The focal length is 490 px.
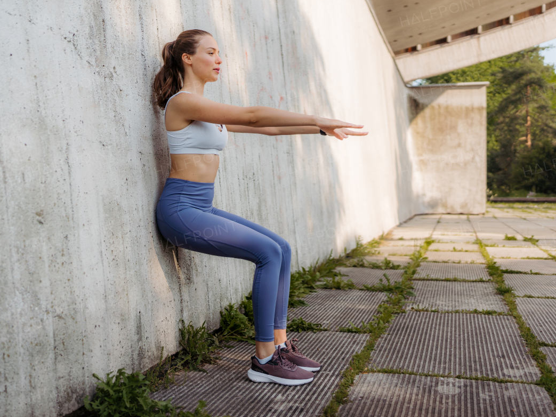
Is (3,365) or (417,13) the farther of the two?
(417,13)

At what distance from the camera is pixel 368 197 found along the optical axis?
8516 mm

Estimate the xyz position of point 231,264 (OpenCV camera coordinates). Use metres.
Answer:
(-0.33, 0.40, 3.45)

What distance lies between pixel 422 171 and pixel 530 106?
90.2 ft

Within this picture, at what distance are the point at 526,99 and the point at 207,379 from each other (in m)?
41.8

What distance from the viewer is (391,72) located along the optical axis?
43.6ft

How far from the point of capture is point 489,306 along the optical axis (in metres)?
3.79

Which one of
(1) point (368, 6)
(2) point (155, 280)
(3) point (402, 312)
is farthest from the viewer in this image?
(1) point (368, 6)

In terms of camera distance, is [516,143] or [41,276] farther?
[516,143]

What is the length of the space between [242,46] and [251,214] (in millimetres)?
1331

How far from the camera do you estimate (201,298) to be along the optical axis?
2.98 m

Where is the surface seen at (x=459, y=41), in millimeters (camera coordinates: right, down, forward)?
(5685, -5229, 15419)

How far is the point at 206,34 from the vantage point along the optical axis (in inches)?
103

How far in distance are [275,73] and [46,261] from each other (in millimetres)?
3269

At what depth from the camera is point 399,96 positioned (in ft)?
47.3

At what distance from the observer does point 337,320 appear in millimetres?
3543

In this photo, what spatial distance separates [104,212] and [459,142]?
15.8 meters

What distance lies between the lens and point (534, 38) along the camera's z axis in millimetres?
14505

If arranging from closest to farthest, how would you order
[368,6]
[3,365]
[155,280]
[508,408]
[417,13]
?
1. [3,365]
2. [508,408]
3. [155,280]
4. [368,6]
5. [417,13]

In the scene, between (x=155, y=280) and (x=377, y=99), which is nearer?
(x=155, y=280)

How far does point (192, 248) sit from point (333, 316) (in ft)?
5.18

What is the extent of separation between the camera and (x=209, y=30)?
131 inches

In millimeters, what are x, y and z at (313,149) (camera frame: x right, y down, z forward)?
(397, -672, 5551)
